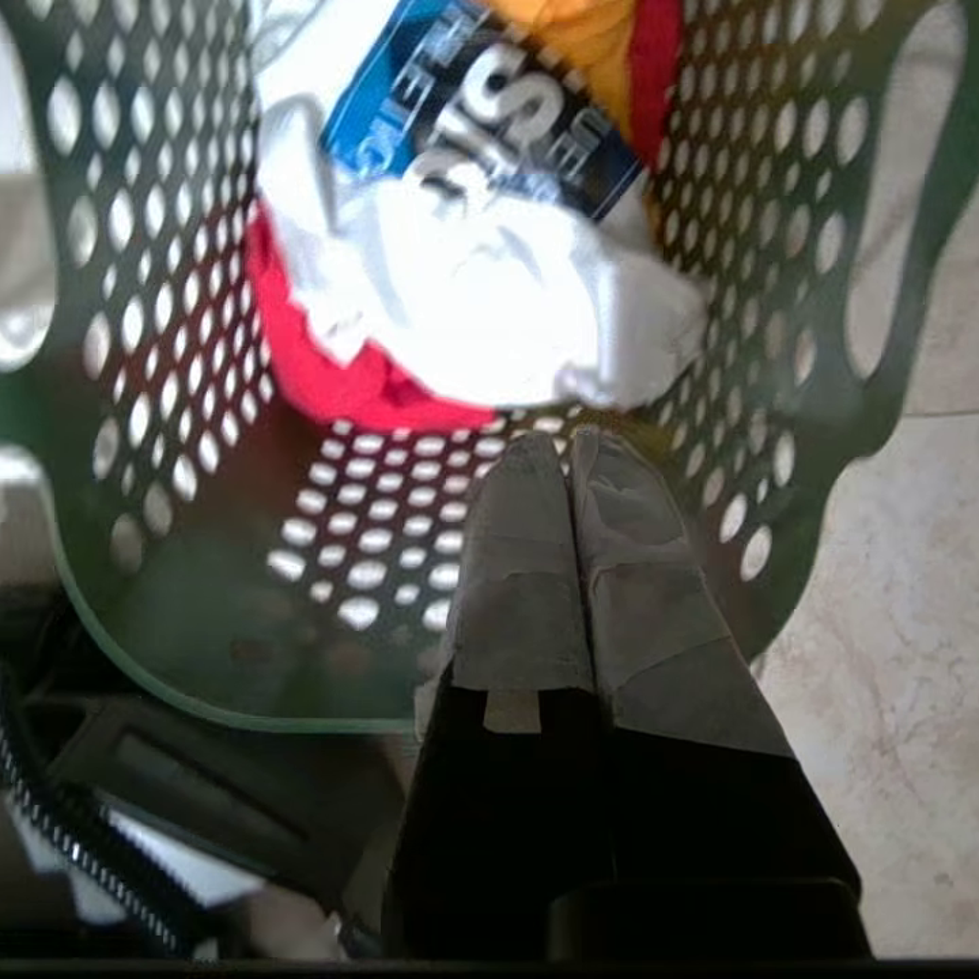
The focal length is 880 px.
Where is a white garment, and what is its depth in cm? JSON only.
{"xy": [528, 314], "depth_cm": 45.9}
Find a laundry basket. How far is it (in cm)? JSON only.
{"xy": [256, 525], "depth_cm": 42.9}
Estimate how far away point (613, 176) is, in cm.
43.4
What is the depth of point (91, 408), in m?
0.322
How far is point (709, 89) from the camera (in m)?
0.439
